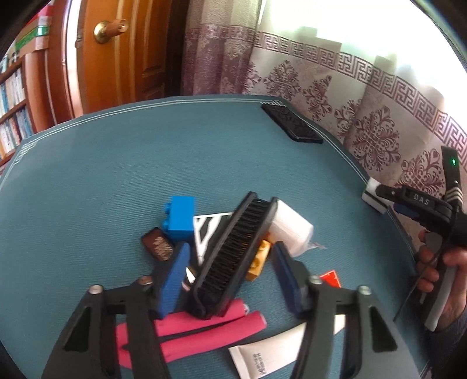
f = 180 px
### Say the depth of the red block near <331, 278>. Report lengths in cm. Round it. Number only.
12

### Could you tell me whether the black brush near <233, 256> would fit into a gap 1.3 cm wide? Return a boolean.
False

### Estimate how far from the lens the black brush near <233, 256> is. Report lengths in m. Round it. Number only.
0.11

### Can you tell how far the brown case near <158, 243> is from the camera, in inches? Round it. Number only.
5

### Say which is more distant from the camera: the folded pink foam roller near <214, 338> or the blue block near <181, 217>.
blue block

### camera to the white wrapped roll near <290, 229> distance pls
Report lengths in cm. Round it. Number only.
13

